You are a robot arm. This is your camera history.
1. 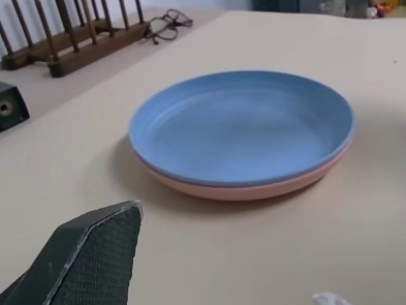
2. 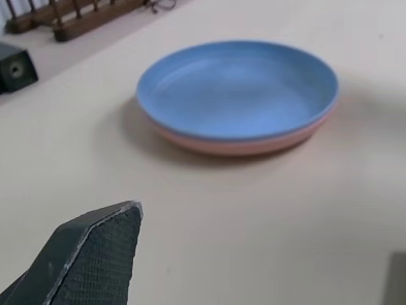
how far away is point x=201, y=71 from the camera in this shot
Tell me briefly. The z-distance from the camera to point x=201, y=71 is 18 inches.
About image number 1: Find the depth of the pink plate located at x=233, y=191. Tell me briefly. The pink plate located at x=233, y=191 appears at a camera distance of 11 inches.
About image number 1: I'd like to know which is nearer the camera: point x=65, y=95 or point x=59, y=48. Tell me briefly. Between point x=59, y=48 and point x=65, y=95, the nearer to the camera turns out to be point x=65, y=95.
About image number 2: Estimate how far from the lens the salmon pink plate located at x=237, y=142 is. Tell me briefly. In camera coordinates, the salmon pink plate located at x=237, y=142 has a depth of 12 inches.
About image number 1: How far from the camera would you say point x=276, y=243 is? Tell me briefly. From the lens, point x=276, y=243 is about 11 inches away.
